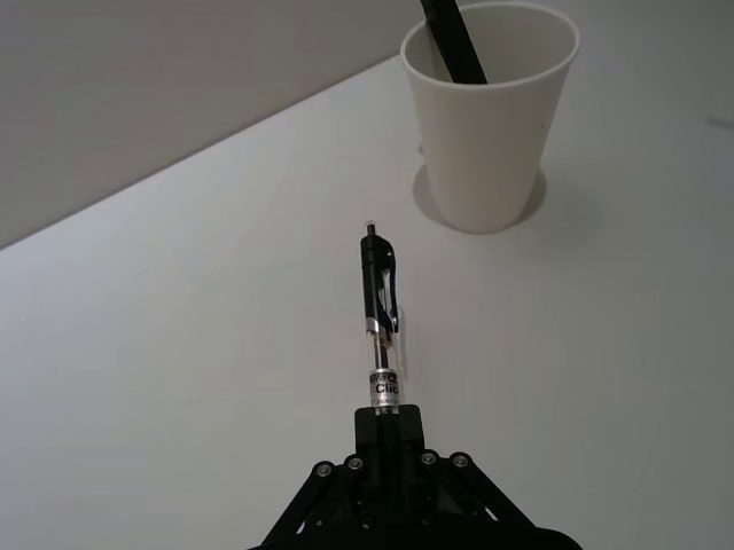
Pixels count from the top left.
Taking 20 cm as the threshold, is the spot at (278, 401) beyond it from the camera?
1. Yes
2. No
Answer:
1. Yes
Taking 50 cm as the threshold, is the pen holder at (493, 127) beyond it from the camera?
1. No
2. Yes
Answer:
1. No
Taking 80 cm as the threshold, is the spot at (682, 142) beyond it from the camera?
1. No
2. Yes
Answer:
1. No
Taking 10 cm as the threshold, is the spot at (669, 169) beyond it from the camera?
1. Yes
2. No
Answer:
1. Yes
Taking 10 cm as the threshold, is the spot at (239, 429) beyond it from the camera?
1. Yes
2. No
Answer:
1. Yes
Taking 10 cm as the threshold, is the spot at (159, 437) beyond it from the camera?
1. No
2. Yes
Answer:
2. Yes
